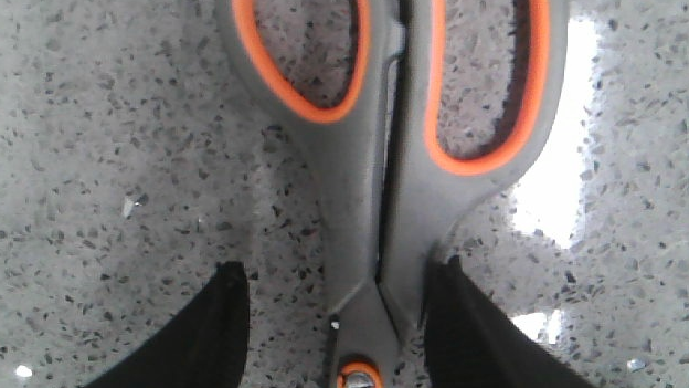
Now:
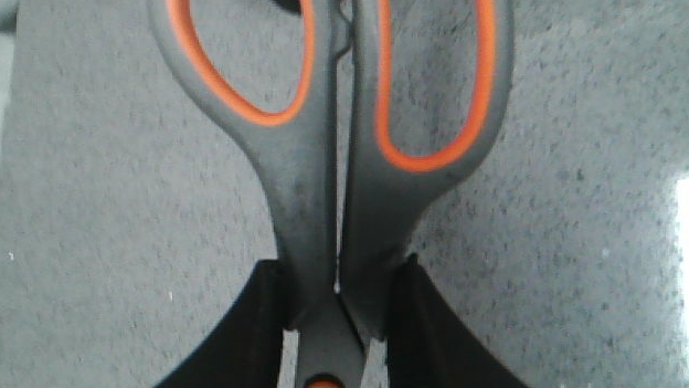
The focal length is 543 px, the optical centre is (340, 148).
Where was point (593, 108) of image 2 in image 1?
out of view
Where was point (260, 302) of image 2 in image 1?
on the gripper
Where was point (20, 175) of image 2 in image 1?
out of view
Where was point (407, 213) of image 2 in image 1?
moved
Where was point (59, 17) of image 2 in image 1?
out of view
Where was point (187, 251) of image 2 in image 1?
out of view
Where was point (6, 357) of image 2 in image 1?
out of view
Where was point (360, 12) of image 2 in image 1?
moved
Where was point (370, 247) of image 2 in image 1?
moved
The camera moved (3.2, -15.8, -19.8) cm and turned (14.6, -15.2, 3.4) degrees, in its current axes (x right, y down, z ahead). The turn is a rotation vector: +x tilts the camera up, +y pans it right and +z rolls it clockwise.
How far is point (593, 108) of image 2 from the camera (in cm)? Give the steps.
In image 1: out of view, so can't triangulate
Depth by eye: about 30.1 cm
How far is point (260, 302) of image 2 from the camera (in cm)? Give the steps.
In image 1: it moves with the camera, so can't triangulate
Depth by eye: about 9.3 cm
